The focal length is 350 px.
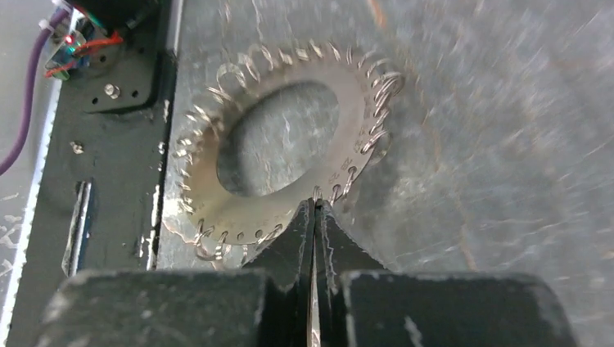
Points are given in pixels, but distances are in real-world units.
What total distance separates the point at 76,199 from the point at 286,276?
0.269 m

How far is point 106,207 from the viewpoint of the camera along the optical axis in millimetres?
272

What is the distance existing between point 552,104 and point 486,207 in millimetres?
71

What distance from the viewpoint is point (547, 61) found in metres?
0.202

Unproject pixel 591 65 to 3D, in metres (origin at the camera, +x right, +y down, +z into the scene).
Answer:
(0.163, -0.062, 0.194)

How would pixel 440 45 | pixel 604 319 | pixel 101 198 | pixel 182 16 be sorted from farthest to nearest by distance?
1. pixel 182 16
2. pixel 101 198
3. pixel 440 45
4. pixel 604 319

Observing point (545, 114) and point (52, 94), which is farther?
point (52, 94)

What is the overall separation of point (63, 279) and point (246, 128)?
17.4 centimetres

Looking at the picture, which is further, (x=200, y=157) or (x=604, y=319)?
(x=200, y=157)

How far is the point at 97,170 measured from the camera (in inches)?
11.09

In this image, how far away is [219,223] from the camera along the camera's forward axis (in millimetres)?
220

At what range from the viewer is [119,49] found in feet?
0.984

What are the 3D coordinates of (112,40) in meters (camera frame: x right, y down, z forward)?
(-0.162, -0.111, 0.297)

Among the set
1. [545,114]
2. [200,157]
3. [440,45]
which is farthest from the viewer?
[200,157]

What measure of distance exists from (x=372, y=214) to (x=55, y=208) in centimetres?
24.8

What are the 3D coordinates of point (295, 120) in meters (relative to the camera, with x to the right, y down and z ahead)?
(-0.007, -0.036, 0.244)

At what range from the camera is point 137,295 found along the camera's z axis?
33mm

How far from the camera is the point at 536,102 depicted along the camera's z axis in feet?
0.652

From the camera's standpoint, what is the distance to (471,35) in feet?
0.724

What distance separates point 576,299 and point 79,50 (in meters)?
0.393

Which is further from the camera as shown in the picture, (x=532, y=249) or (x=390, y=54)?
(x=390, y=54)

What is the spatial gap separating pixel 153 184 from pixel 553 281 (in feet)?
0.852

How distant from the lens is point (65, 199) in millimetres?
283
